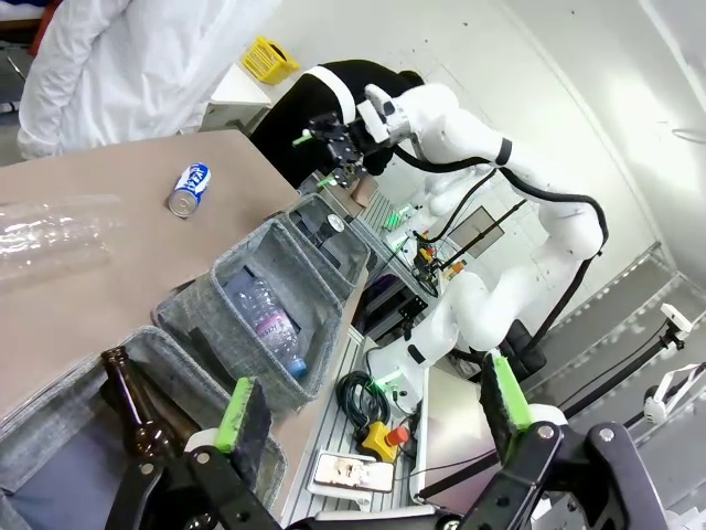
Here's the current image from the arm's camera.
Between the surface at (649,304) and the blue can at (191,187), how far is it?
365.5 cm
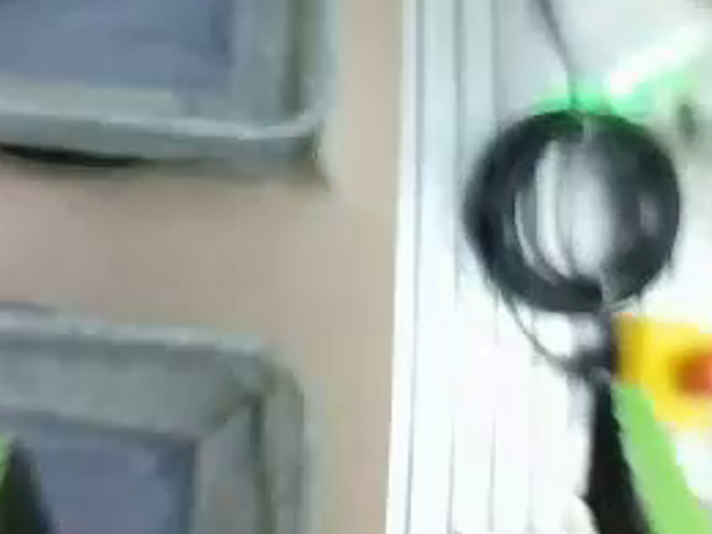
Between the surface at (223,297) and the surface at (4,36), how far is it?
16.7 cm
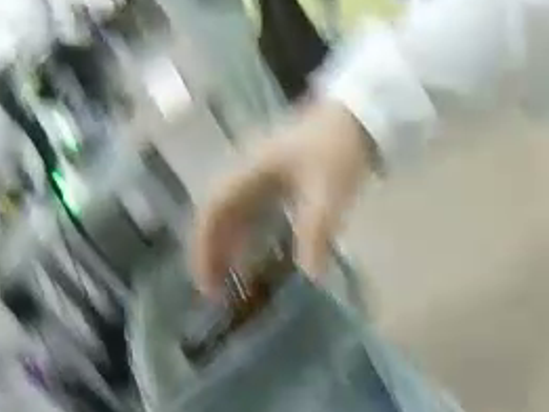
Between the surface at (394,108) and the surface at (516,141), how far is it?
42.5 cm
